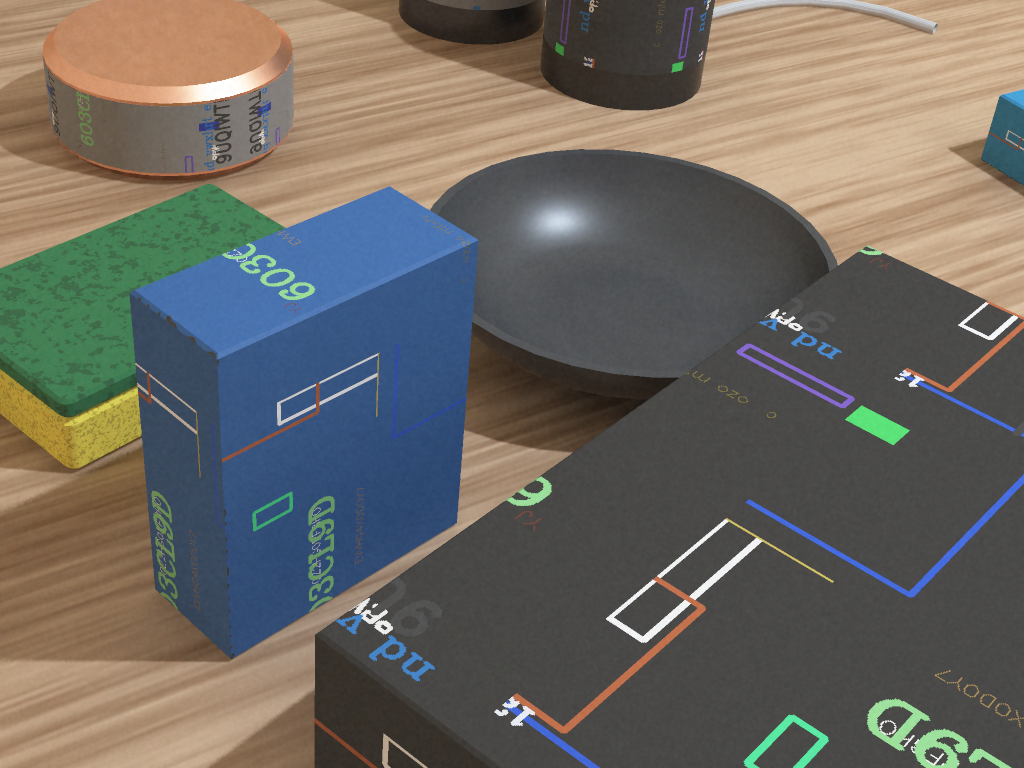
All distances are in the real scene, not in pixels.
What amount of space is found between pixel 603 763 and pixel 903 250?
30.2 cm

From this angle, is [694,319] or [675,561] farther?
[694,319]

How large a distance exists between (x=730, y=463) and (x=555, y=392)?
114mm

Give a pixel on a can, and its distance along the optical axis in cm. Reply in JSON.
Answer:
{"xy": [169, 86], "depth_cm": 49.9}

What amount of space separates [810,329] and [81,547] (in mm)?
188

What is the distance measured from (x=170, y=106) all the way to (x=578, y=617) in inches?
10.85

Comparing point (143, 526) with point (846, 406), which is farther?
point (143, 526)

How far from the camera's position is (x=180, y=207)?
0.46 meters

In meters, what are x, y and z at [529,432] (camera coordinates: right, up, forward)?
(0.005, -0.014, 0.426)

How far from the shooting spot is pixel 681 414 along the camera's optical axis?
34.7cm

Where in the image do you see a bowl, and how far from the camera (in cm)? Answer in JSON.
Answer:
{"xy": [625, 264], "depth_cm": 49.2}

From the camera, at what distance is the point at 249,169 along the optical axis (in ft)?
1.74

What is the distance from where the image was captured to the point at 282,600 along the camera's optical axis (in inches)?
13.91

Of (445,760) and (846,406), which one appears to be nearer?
(445,760)

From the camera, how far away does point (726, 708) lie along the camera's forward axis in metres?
0.28

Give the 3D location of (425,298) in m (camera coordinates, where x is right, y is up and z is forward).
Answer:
(-0.019, 0.019, 0.338)

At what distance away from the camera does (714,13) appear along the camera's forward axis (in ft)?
2.17

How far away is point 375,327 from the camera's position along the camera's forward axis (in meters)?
0.33

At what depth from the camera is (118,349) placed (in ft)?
1.32
